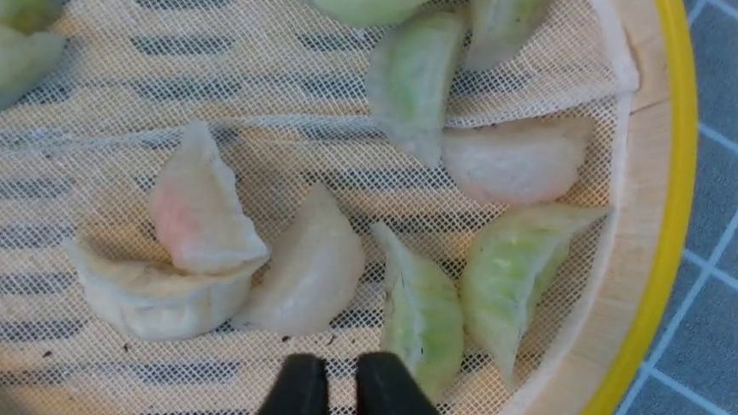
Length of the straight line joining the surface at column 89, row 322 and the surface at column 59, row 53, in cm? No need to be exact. About 8 centimetres
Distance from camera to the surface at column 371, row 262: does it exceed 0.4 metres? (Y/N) N
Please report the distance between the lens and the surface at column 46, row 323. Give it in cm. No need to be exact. About 22 centimetres
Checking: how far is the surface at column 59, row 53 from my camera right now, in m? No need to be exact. About 0.22 metres
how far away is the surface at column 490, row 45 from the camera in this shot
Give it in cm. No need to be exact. About 22 centimetres
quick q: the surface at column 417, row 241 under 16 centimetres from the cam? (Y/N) N
